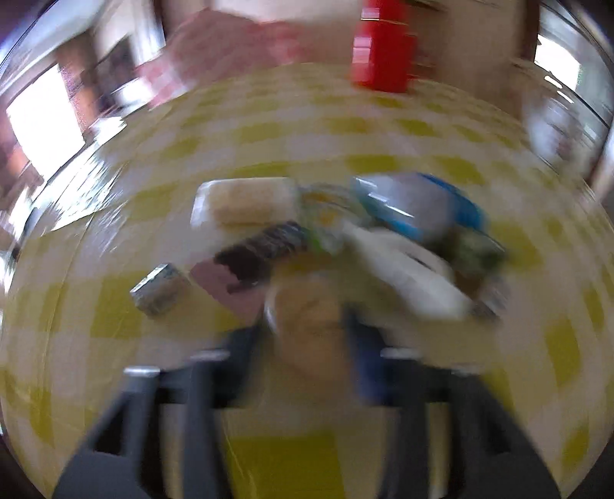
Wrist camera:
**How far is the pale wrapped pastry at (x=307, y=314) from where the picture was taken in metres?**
Roughly 0.112 m.

